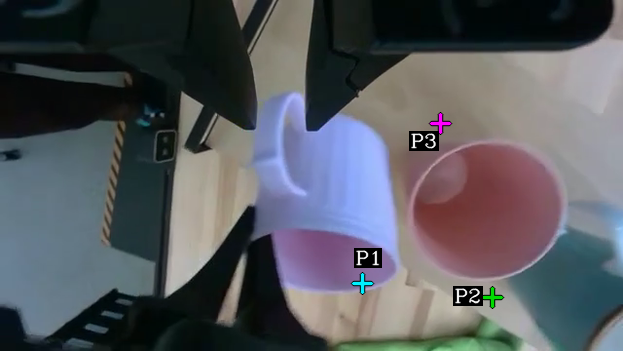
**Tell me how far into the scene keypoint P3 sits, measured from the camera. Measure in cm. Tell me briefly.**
From where the picture was taken, keypoint P3 is about 26.7 cm away.

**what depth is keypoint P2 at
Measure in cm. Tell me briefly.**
Keypoint P2 sits 29.1 cm from the camera.

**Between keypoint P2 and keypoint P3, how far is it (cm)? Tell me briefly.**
Straight-line distance, keypoint P3 to keypoint P2: 17.1 cm.

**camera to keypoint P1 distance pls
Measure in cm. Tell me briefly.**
The distance between the lens and keypoint P1 is 19.4 cm.

